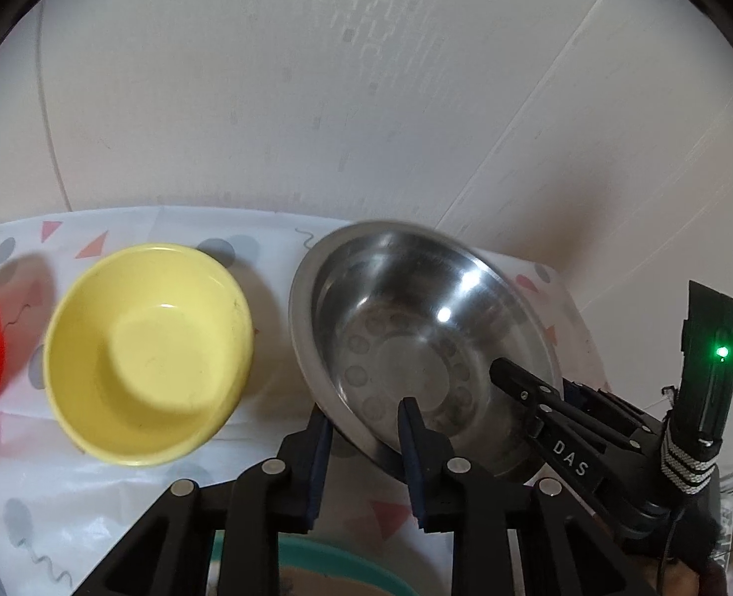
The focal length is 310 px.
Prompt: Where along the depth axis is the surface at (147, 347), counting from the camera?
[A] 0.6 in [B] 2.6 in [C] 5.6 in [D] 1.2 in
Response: C

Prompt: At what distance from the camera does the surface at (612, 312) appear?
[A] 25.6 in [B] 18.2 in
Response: A

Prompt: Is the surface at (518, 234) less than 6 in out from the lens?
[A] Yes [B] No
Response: B

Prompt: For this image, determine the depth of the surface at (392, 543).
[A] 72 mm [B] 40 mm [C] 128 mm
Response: C

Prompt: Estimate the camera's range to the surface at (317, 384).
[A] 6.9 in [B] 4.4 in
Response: B

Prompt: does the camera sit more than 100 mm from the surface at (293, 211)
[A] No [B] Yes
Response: B

